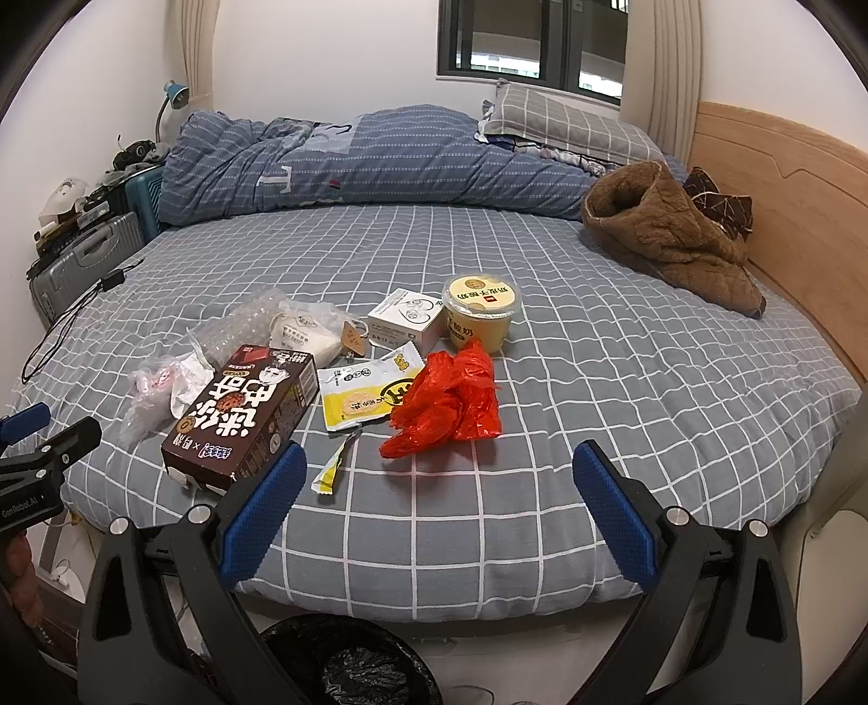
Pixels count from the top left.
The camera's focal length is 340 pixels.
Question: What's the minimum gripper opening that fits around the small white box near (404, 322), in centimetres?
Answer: Close to 8.5 centimetres.

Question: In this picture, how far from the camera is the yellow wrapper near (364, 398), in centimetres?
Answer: Roughly 30.8 centimetres from the viewpoint.

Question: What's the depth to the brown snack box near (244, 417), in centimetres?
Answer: The depth is 22.7 centimetres.

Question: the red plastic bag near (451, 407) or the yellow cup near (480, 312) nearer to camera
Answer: the red plastic bag

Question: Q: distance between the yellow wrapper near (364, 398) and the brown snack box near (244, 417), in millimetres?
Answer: ~116 millimetres

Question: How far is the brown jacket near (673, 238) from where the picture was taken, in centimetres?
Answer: 53.4 centimetres or so.

